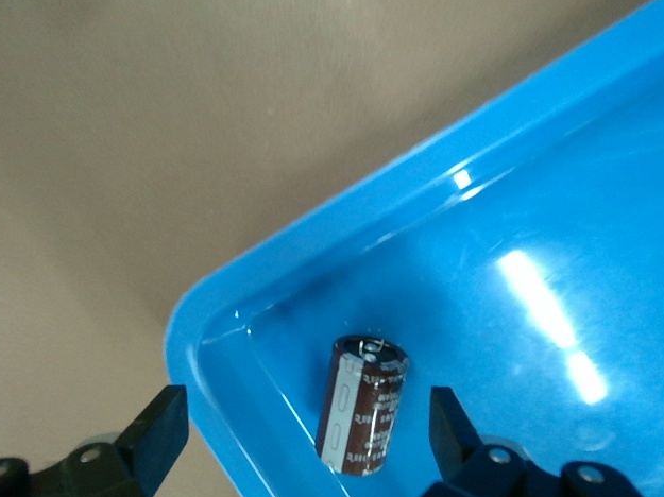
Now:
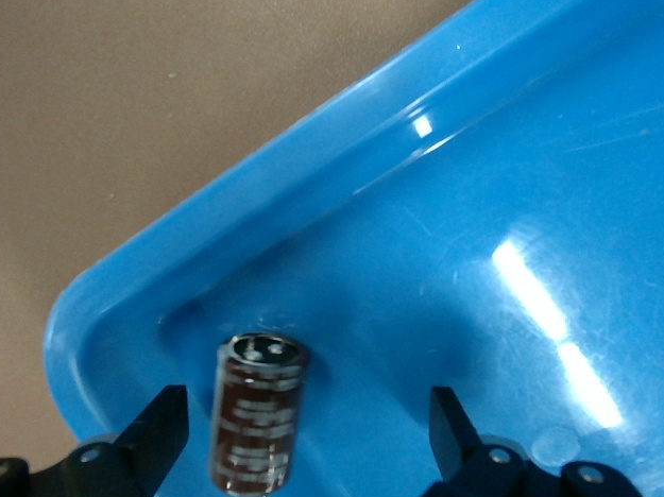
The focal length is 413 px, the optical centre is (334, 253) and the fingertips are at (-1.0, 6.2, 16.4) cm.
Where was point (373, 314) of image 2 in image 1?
[428, 319]
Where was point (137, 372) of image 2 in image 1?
[236, 363]
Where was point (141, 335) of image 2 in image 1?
[238, 333]
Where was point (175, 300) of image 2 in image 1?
[265, 303]
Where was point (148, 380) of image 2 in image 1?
[243, 371]
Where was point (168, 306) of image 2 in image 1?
[258, 308]
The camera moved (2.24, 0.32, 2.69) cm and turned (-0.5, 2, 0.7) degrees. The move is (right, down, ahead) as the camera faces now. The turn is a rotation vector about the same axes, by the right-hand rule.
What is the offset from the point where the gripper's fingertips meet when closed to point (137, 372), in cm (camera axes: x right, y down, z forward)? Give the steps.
Same point in image 1: (236, 363)
Lens distortion: small
Without the rotation = (236, 363) rotated by (0.5, -2, -0.7) degrees = (222, 361)
Shift in x = 222 − 137 = 85 px
Pixels from centre = 222 − 334 = -112 px
Depth = (focal length × move right − pixels from centre × move ahead) / shift = (413 × 2.24 − (-112) × 2.69) / 85 = (925.12 − (-301.28)) / 85 = 1226.4 / 85 = 14.4 cm
Right of the camera = (x − centre x) × depth / focal length = (137 − 334) × 14.4 / 413 = -6.9 cm
Down from the camera = (y − centre y) × depth / focal length = (372 − 253) × 14.4 / 413 = 4.1 cm
Offset = (right, down, depth) − fingertips = (-6.9, 4.1, 14.4) − (-1.0, 6.2, 16.4) = (-5.9, -2.1, -2.0) cm
If I closed now, would that point be between the fingertips? no
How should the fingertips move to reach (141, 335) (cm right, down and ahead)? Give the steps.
Same point in image 1: (238, 333)
Lens distortion: small
Without the rotation = (238, 333) rotated by (0.5, -2, -0.7) degrees = (224, 331)
Shift in x = 224 − 141 = 83 px
Pixels from centre = 224 − 334 = -110 px
Depth = (focal length × move right − pixels from centre × move ahead) / shift = (413 × 2.24 − (-110) × 2.69) / 83 = (925.12 − (-295.9)) / 83 = 1221.02 / 83 = 14.7 cm
Right of the camera = (x − centre x) × depth / focal length = (141 − 334) × 14.7 / 413 = -6.9 cm
Down from the camera = (y − centre y) × depth / focal length = (335 − 253) × 14.7 / 413 = 2.9 cm
Offset = (right, down, depth) − fingertips = (-6.9, 2.9, 14.7) − (-1.0, 6.2, 16.4) = (-5.9, -3.3, -1.7) cm
If I closed now, would that point be between the fingertips? no
